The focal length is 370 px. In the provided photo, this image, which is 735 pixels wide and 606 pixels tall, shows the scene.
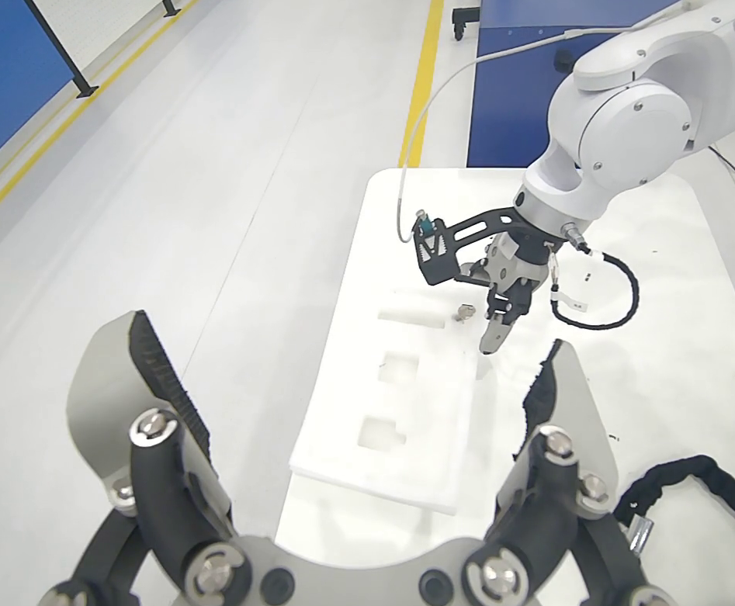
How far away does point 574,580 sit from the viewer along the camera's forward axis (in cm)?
35.6

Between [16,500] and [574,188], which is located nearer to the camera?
[574,188]

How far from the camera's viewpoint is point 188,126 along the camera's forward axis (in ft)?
7.349

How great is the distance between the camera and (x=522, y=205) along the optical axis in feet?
1.161

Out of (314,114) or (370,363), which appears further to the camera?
(314,114)

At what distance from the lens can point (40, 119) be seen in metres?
2.552

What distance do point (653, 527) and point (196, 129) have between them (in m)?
2.578

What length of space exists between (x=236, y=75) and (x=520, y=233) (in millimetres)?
2807

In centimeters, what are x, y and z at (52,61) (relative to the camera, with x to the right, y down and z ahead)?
(-223.4, -172.3, 251.9)

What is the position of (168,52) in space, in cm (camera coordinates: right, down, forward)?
(-160.5, -203.0, 298.7)

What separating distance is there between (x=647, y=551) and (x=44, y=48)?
385.7cm

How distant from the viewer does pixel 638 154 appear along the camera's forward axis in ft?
0.911

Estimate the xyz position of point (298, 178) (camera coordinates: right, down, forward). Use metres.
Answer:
(-0.331, -0.597, 1.808)

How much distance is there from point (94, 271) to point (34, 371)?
494 mm

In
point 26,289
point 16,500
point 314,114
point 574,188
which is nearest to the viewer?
point 574,188

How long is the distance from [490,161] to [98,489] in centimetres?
142.4

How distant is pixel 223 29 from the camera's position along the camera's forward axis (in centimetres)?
306.0

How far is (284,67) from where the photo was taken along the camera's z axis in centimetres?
248.9

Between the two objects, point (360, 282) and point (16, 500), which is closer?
point (360, 282)

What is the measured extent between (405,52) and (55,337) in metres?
2.468

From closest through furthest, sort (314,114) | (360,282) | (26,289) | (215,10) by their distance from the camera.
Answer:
(360,282) < (26,289) < (314,114) < (215,10)

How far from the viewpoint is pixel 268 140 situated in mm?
2030

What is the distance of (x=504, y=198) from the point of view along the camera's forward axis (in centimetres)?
70.4
